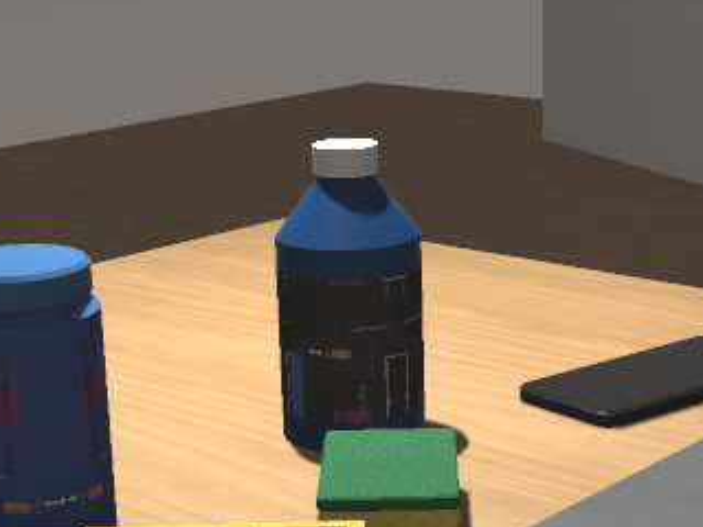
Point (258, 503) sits eighty-one centimetres from the camera.
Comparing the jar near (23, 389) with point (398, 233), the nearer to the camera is the jar near (23, 389).
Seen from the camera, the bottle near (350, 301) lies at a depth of eighty-six centimetres.
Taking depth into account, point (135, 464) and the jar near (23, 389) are fifteen centimetres apart.
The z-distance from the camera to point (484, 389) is ninety-seven centimetres.
